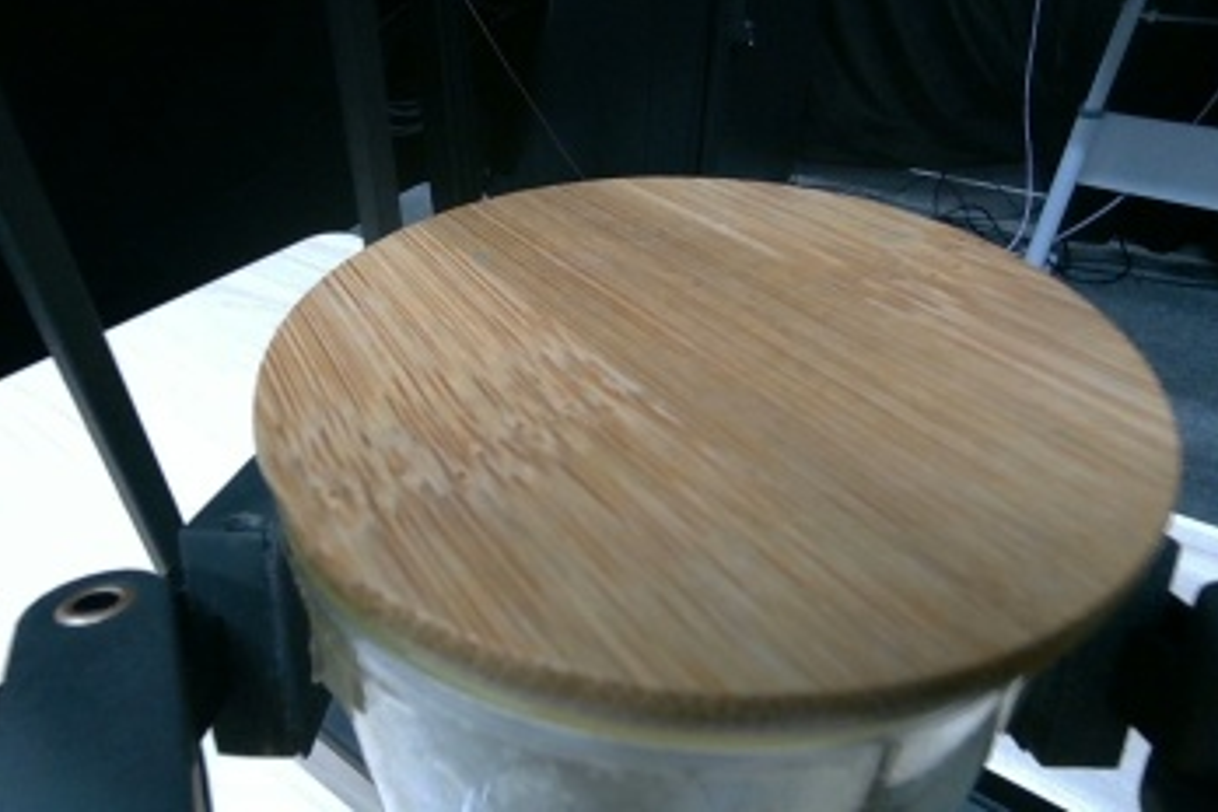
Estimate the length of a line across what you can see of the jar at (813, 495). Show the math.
Real size ≈ 7.7 cm
Opposite edges: (274, 495), (1174, 495)
Size in pixels = 1174 - 274 = 900 px
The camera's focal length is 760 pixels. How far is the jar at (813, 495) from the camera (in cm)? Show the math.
Distance from the camera = focal length × real size / size in pixels = 760 × 7.7 / 900 = 6.5 cm
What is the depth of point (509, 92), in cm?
156.0
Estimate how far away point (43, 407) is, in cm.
38.9
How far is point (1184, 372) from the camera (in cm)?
145.9
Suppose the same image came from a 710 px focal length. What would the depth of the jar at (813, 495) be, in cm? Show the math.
Distance from the camera = focal length × real size / size in pixels = 710 × 7.7 / 900 = 6.1 cm
